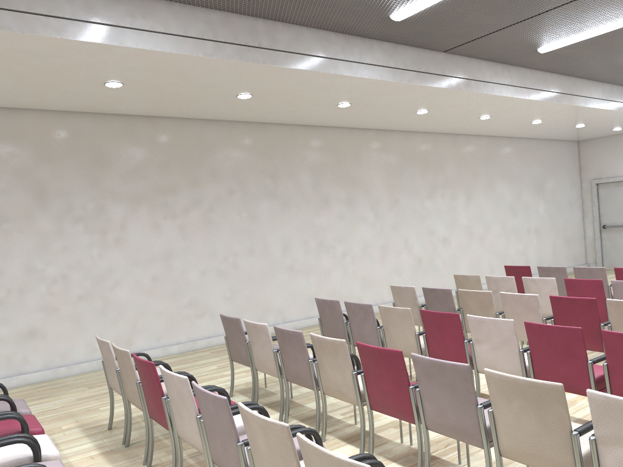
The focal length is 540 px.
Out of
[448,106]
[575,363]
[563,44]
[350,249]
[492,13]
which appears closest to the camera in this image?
[575,363]

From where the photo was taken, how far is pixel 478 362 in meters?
4.56

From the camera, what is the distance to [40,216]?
6996mm

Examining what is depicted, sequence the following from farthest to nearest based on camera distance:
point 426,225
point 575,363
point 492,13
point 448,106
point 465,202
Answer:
point 465,202
point 426,225
point 448,106
point 492,13
point 575,363

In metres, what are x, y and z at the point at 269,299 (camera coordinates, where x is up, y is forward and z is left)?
(-1.09, 8.94, 0.70)

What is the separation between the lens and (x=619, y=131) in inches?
527

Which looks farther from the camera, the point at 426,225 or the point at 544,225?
the point at 544,225

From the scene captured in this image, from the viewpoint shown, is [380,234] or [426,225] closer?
[380,234]

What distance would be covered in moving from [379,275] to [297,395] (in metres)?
5.11

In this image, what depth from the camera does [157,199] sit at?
7895 millimetres

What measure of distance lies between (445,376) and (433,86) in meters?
5.13

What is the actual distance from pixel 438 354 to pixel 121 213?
4870mm

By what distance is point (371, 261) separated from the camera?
33.7 feet

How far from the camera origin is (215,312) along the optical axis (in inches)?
330

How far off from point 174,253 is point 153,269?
397mm

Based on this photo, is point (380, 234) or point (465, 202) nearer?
point (380, 234)

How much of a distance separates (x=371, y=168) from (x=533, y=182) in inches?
212

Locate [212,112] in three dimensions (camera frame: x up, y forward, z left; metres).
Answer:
(1.78, 7.92, 1.45)

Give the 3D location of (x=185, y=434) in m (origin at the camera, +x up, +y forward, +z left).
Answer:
(-1.27, 3.43, 0.80)

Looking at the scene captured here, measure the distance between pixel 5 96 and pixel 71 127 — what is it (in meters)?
1.05

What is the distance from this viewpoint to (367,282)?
1019cm

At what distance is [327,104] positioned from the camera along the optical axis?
26.1 ft

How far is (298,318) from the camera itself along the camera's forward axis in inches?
365
